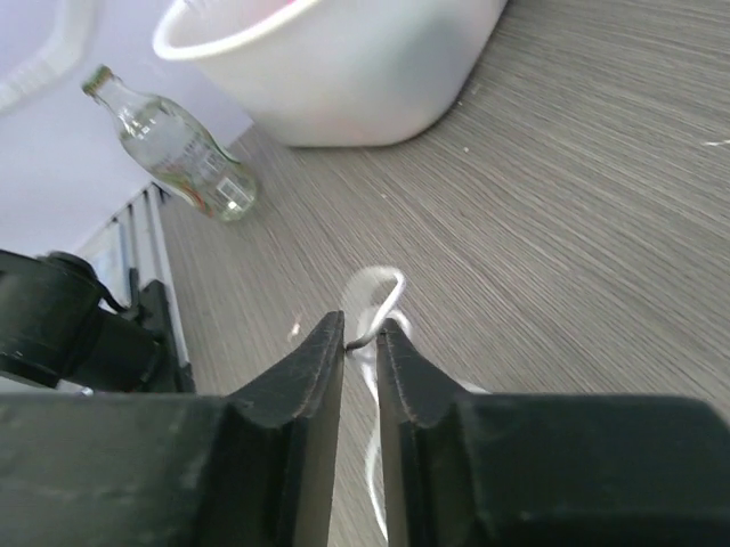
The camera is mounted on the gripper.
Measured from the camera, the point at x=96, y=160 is 57.1 cm away.
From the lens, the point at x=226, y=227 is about 45.8 cm away.
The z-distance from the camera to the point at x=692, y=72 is 27.2 cm.
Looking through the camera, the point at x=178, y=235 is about 50.1 cm away.
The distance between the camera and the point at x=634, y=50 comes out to 30.4 cm.
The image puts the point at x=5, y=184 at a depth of 54.4 cm.
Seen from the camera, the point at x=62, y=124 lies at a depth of 53.3 cm.
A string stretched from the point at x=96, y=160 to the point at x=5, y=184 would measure 10.6 cm.
